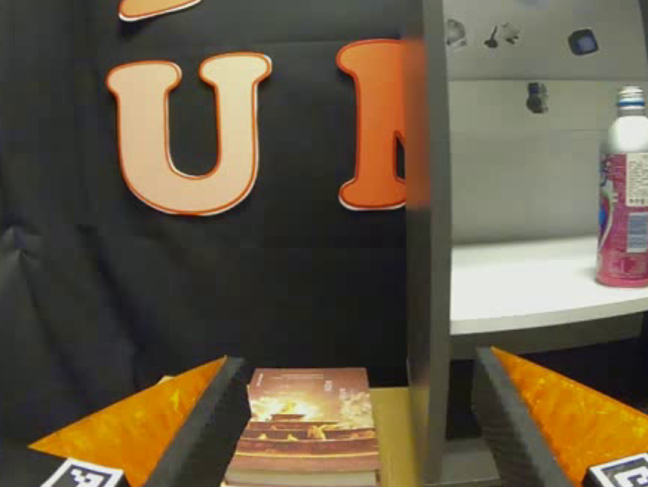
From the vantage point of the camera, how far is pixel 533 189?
615mm

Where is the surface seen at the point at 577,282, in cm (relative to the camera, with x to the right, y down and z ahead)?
(23.9, 5.4, 41.0)

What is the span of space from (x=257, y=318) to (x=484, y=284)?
1.755ft

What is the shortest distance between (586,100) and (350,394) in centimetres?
56.6

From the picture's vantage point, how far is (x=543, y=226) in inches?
24.57

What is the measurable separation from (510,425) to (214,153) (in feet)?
2.53

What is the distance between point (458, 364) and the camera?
0.64 m

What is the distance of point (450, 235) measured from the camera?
13.45 inches

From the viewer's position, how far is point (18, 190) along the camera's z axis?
801 mm

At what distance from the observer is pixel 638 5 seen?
52.5cm

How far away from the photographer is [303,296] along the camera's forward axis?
2.807 feet

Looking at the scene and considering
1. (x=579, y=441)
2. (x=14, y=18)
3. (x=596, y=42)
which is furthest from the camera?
(x=14, y=18)

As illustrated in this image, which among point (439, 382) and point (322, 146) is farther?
point (322, 146)

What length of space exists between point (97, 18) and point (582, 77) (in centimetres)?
89.9

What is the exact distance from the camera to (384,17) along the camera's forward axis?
0.71 metres

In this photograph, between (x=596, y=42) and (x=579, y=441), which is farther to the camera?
(x=596, y=42)

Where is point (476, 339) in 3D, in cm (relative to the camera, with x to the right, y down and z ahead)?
(20.8, 16.0, 63.3)

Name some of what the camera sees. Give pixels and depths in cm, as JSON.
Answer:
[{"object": "shelf", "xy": [580, 281], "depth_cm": 41.4}, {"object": "bottle", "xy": [630, 189], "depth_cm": 35.0}]
